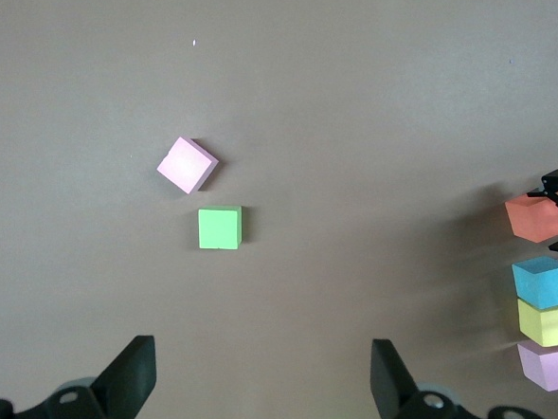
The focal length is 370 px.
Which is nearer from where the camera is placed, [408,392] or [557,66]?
[408,392]

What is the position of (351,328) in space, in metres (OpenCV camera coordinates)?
(0.130, 0.211, 0.643)

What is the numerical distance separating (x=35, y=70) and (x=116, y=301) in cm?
39.9

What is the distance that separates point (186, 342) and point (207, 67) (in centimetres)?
47.0

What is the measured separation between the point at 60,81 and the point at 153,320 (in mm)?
423

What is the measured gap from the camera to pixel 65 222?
0.625 m

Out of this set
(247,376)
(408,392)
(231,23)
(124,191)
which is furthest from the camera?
(247,376)

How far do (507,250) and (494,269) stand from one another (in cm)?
3.9

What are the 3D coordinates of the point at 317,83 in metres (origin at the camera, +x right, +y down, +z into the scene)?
(0.062, -0.200, 0.590)

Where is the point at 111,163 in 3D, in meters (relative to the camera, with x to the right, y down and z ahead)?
(-0.276, -0.076, 0.611)

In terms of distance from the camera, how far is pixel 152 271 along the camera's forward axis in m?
0.635

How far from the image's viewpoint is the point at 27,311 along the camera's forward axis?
64.8cm

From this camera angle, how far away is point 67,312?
64.7 centimetres

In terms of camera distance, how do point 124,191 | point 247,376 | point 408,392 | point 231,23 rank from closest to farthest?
point 408,392 → point 231,23 → point 124,191 → point 247,376

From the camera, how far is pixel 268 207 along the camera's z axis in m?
0.617

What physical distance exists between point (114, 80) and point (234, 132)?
8.17 inches

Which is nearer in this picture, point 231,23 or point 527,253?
point 231,23

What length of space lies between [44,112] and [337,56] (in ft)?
1.579

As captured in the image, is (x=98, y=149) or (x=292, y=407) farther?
(x=292, y=407)

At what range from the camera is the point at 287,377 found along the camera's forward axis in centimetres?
65.7

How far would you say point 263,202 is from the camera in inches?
24.26

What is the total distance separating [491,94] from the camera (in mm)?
588

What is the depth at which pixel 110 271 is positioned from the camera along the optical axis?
636 mm
